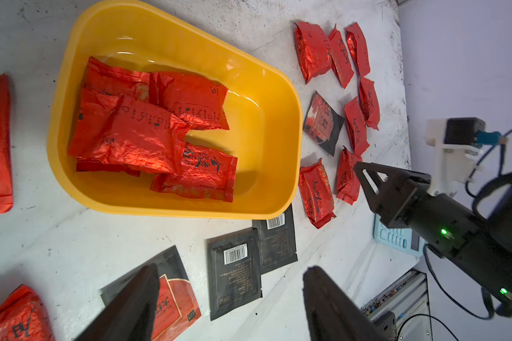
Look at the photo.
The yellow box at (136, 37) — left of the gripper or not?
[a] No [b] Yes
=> [b]
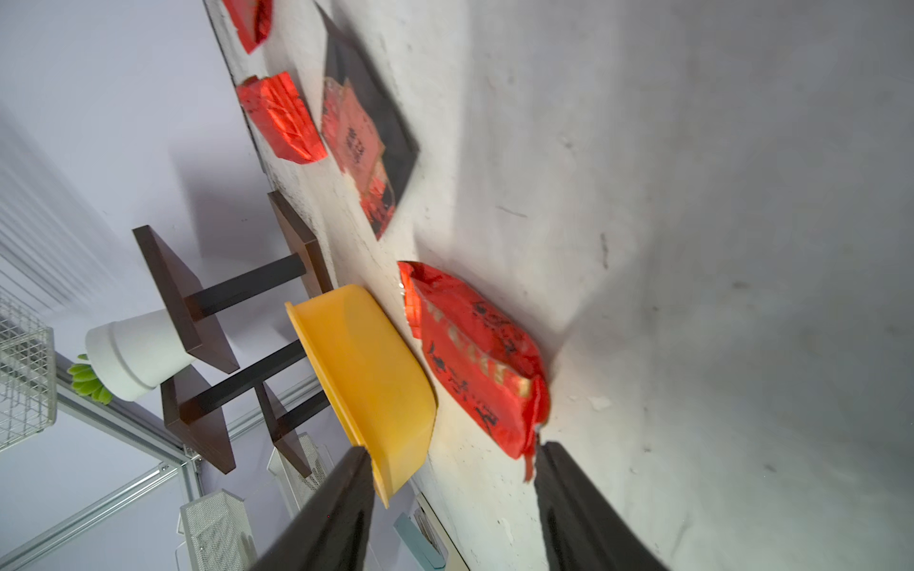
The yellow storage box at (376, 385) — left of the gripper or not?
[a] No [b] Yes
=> [b]
